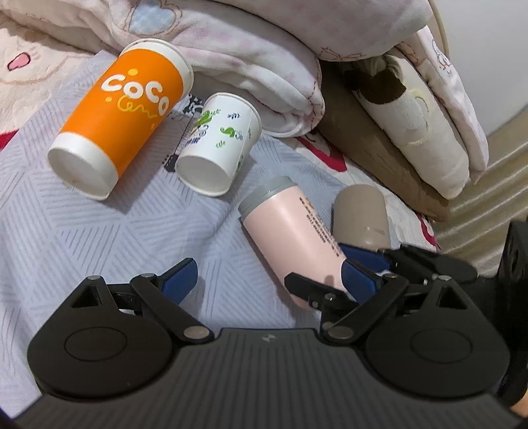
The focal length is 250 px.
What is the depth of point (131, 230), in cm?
17.0
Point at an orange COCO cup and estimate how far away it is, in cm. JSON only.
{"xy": [112, 122], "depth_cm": 13.4}
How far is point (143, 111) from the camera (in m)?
0.16
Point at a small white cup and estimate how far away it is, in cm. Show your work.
Position in the image: (228, 128)
Edge pixels: (191, 131), (246, 158)
Size in the image = sqrt((246 - 191)^2 + (158 - 131)^2) = 61 px
True size ≈ 5.4 cm
Depth = focal length * true size / size in the image = 250 * 5.4 / 61 = 22.1 cm
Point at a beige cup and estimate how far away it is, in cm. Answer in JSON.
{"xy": [360, 212], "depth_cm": 28.3}
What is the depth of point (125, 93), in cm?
14.3
